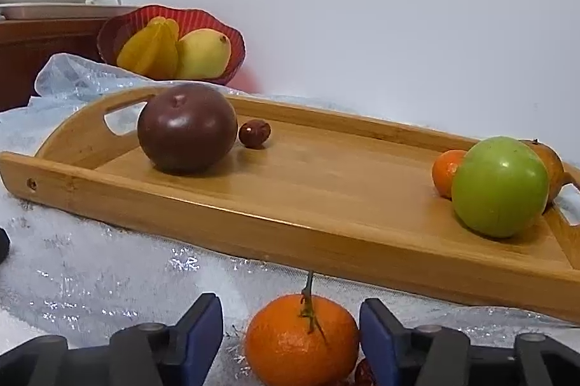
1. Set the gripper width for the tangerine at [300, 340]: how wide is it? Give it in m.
0.039m
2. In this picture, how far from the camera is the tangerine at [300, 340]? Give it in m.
0.149m
